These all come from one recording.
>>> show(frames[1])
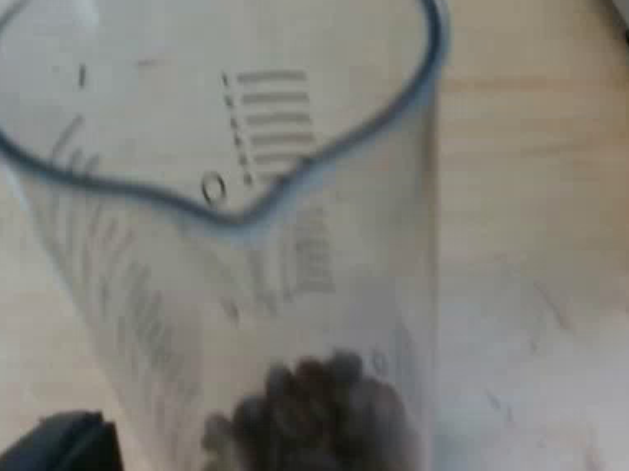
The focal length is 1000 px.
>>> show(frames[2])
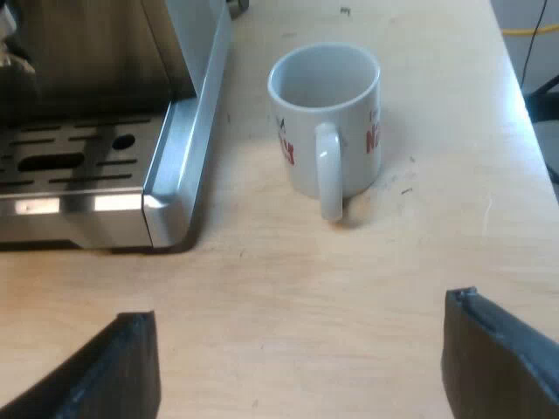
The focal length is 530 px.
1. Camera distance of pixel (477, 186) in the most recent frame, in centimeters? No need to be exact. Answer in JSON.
{"value_cm": 42}
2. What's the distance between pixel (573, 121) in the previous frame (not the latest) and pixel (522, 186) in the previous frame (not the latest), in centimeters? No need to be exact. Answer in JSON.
{"value_cm": 3}
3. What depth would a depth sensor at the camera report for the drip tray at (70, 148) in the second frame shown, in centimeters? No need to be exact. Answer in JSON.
{"value_cm": 43}
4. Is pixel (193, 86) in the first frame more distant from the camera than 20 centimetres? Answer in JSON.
{"value": false}
